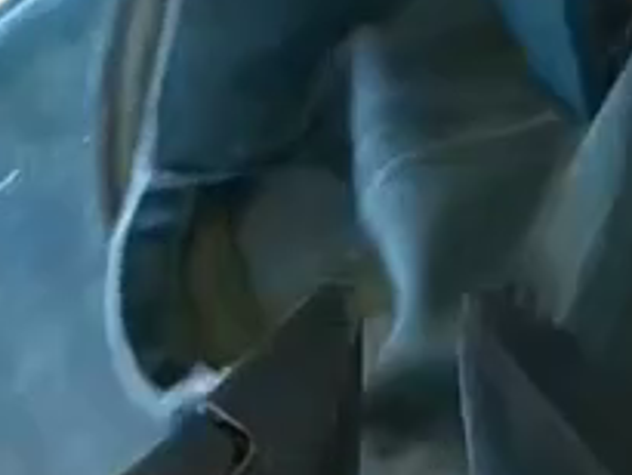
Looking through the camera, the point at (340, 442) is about 7.5 centimeters away.
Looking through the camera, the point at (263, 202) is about 22.4 centimeters away.
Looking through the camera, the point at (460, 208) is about 19.3 centimeters away.
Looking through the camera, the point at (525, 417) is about 8.2 centimeters away.
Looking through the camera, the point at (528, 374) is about 8.3 centimeters away.
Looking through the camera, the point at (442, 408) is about 16.7 centimeters away.
